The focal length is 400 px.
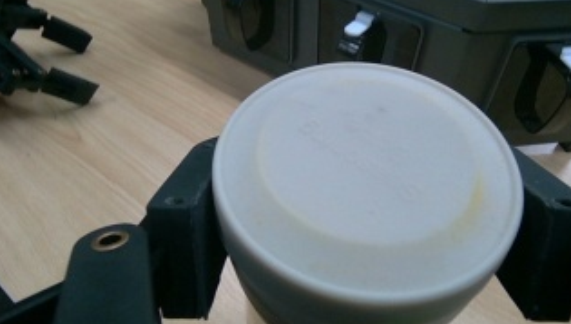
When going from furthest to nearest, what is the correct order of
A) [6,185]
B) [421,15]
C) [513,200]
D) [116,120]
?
[116,120] > [6,185] > [421,15] > [513,200]

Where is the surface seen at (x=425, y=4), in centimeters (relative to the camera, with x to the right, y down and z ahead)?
(8.0, -9.0, 21.5)

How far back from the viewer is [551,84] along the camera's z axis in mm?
223

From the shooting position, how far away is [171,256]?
0.07 meters

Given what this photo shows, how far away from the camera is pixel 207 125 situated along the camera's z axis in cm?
32.2

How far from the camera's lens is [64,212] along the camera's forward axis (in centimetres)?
26.6

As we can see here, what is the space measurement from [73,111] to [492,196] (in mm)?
345

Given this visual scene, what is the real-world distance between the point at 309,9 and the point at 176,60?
0.17m

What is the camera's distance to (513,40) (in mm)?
210

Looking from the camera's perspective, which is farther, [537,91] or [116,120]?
[116,120]

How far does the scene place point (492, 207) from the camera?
0.07m

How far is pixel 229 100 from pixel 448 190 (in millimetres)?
291

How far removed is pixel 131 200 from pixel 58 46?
232mm

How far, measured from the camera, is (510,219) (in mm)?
65

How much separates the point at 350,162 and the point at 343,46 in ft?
0.61

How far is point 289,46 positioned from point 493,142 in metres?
0.25

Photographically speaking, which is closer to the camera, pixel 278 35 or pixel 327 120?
pixel 327 120

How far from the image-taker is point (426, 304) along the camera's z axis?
57 millimetres

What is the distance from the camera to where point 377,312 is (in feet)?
0.19

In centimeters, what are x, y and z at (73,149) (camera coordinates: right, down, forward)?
(-15.8, -1.0, 30.7)

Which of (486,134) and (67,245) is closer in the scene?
(486,134)

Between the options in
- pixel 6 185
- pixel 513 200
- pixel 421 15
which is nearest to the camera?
pixel 513 200

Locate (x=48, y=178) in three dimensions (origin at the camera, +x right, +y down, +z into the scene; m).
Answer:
(-0.164, 0.011, 0.288)
